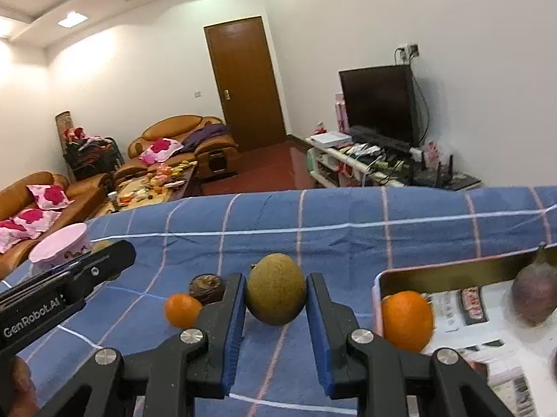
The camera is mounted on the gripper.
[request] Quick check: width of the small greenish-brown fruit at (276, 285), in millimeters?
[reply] 23 millimeters
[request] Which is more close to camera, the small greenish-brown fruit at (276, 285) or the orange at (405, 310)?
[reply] The small greenish-brown fruit
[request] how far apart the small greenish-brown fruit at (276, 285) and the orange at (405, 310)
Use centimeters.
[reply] 11.1 centimeters
